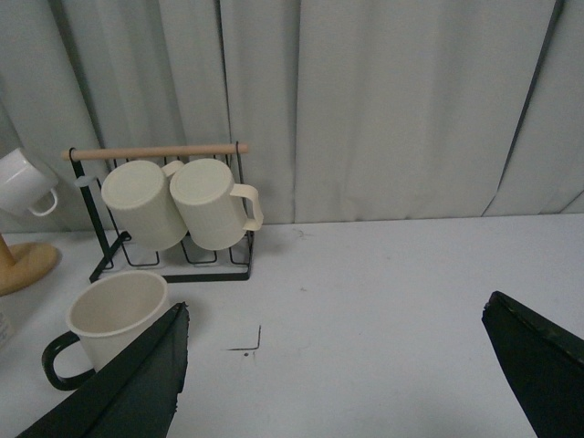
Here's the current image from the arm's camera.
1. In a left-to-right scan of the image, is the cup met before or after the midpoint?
before
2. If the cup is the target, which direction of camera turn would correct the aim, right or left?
left
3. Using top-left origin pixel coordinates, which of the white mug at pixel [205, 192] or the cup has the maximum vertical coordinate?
the cup
